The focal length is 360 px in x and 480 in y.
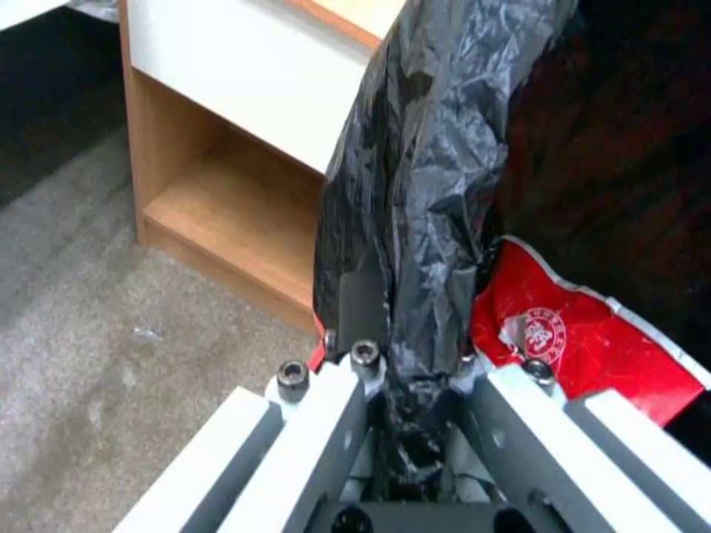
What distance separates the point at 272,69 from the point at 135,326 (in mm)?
402

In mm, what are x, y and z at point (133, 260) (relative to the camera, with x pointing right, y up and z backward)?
(-410, 6, -670)

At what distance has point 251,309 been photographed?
695 mm

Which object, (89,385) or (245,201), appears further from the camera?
(245,201)

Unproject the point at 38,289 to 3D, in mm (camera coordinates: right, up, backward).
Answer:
(-516, -30, -587)

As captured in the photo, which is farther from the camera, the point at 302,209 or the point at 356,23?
the point at 302,209

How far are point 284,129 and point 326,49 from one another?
107mm

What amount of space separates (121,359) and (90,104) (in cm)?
56.9

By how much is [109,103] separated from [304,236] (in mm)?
586

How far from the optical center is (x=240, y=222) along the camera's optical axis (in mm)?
712

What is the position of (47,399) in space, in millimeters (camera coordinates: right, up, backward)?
(-434, -143, -508)

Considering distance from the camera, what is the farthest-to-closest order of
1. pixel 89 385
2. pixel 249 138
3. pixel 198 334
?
1. pixel 249 138
2. pixel 198 334
3. pixel 89 385

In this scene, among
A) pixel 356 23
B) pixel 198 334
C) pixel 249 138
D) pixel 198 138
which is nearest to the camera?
pixel 356 23

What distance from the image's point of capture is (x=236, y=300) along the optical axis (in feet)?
2.277

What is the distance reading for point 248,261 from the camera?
2.185 feet

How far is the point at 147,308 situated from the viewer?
62.8 centimetres

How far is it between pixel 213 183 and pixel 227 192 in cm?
3.3

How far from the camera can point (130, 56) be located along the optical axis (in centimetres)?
50.3

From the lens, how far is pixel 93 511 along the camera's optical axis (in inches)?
18.02

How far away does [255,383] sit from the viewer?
2.010 ft

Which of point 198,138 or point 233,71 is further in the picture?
point 198,138

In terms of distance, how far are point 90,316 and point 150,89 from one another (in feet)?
0.969

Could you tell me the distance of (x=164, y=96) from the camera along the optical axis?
23.79 inches
